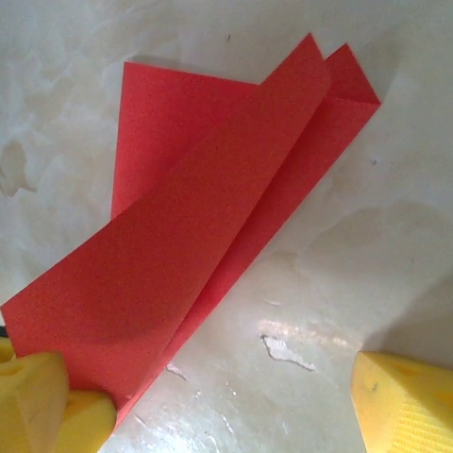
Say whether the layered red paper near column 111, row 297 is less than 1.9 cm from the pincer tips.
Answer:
no
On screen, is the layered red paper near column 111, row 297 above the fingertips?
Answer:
yes
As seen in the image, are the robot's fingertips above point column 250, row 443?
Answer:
yes
